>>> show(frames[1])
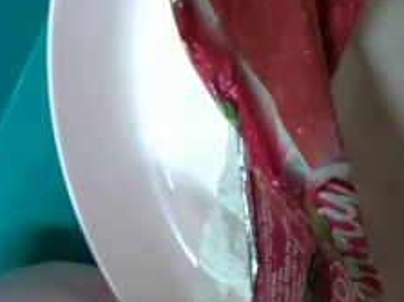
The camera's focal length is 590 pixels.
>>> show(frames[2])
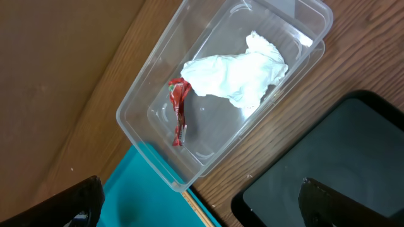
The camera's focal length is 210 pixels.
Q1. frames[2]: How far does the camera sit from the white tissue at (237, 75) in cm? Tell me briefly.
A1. Depth: 33.2 cm.

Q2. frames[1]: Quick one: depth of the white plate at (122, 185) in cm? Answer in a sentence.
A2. It's roughly 16.5 cm from the lens.

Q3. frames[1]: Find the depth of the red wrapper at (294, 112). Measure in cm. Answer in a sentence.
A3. The red wrapper at (294, 112) sits about 9.0 cm away.

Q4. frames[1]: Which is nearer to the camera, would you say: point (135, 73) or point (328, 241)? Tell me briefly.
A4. Point (328, 241).

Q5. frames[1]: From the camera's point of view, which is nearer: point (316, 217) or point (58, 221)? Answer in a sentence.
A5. The nearer one is point (316, 217).

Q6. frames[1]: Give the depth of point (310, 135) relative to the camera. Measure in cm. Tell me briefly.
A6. 8.9 cm.

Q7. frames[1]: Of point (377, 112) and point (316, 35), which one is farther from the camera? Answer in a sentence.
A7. The farther one is point (377, 112).

